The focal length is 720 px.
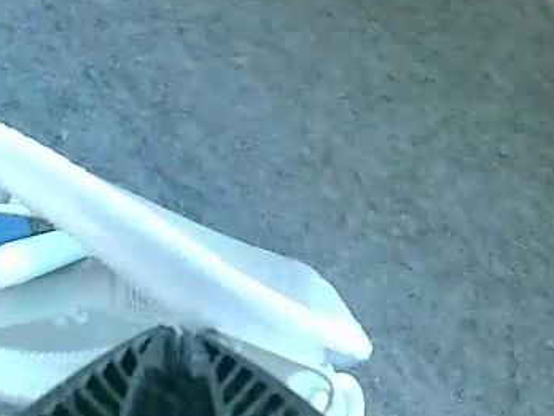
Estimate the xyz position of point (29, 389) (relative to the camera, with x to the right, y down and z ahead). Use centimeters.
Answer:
(-4.7, 3.4, 13.4)

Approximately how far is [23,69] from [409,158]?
21.5cm

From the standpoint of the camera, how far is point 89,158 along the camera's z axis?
1.168 ft

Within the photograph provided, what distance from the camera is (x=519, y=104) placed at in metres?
0.44

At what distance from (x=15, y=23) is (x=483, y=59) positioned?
0.28 meters

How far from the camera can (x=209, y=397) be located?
0.11 metres

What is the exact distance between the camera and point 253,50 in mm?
422

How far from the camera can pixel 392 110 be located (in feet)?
1.36

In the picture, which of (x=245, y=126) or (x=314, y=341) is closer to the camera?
(x=314, y=341)

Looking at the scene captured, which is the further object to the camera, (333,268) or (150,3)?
(150,3)

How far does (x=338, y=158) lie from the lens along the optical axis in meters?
0.39

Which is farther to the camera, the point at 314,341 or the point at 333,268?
the point at 333,268

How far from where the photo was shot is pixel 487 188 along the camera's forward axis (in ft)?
1.29

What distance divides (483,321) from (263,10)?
22.7 cm

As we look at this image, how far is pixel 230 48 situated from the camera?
0.42 m

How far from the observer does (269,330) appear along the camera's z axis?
0.13 m

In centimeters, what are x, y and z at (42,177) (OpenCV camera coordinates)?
(-3.9, -0.5, 11.8)

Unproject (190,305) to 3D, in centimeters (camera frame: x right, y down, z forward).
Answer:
(-1.6, 1.8, 13.0)

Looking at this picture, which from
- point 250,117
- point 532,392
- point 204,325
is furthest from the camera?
point 250,117

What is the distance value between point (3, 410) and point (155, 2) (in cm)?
25.7

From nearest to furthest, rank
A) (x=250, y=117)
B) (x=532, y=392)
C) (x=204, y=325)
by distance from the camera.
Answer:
1. (x=204, y=325)
2. (x=532, y=392)
3. (x=250, y=117)

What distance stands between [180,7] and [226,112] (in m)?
0.09

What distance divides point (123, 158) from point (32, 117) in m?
0.05
